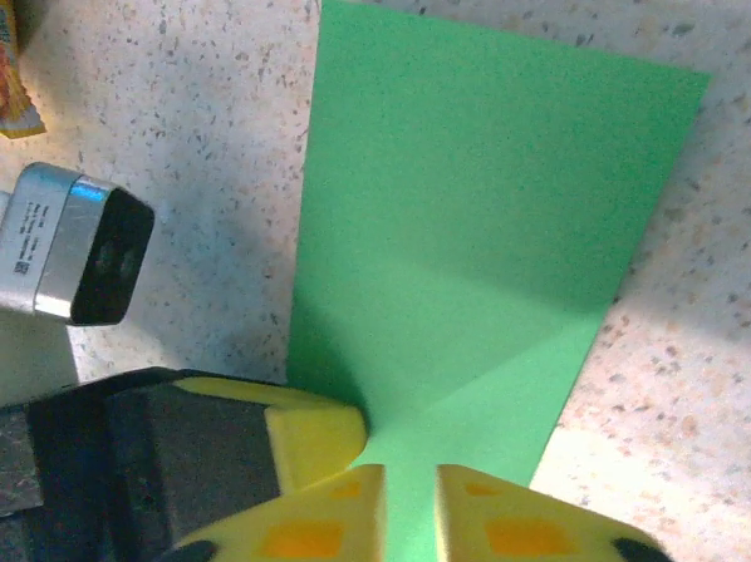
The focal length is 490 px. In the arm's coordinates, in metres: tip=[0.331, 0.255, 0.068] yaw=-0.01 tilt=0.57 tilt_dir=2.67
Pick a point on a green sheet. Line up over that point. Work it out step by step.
Green sheet: at (486, 169)
Spot straight below the gripper: (512, 386)
Offset right in the picture ≈ -0.009 m
Offset up in the picture ≈ 0.061 m
Picture right, in the arm's axes = (cos(yaw), sin(yaw)) = (cos(-0.01), sin(-0.01)) = (1.000, -0.010)
Picture up, in the arm's axes = (-sin(yaw), cos(yaw)) = (0.010, 1.000)
Move = offset right * picture right + offset up * picture up = -0.009 * (1.000, -0.010) + 0.061 * (0.010, 1.000) = (-0.008, 0.061) m
New position = tip + move = (0.331, 0.255) + (-0.008, 0.061) = (0.323, 0.316) m
Distance to move = sqrt((-0.008)^2 + 0.061^2) = 0.062 m
Lined up to begin with (within 0.02 m)? 0.062 >= 0.02, so no
